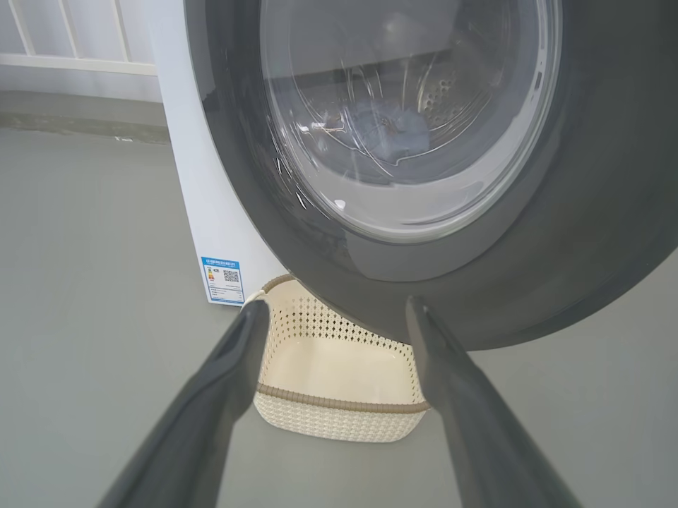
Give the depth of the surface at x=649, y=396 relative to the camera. About 57.6 centimetres.
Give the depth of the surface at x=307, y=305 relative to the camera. About 58.8 centimetres.
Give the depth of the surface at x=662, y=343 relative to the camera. About 67.6 centimetres.
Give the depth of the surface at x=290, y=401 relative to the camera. About 41.3 centimetres.
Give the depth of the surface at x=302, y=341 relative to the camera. About 61.5 centimetres.
